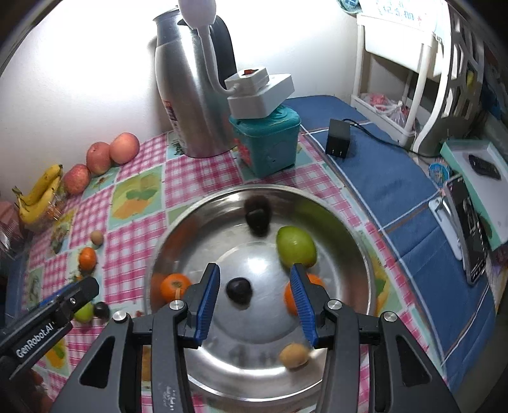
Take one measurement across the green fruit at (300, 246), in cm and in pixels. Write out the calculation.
Actual size ~ 3.8 cm
Endpoints: (277, 247), (315, 246)
Size in the image = sqrt((315 - 277)**2 + (247 - 246)**2) = 38 px
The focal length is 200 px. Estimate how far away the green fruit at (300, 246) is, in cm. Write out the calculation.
Distance from the camera = focal length * actual size / size in the image = 200 * 3.8 / 38 = 20.0 cm
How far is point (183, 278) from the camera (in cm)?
18.5
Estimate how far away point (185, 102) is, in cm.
24.0
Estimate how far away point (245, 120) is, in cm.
22.2
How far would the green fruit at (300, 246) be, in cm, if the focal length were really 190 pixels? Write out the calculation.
Distance from the camera = focal length * actual size / size in the image = 190 * 3.8 / 38 = 19.0 cm
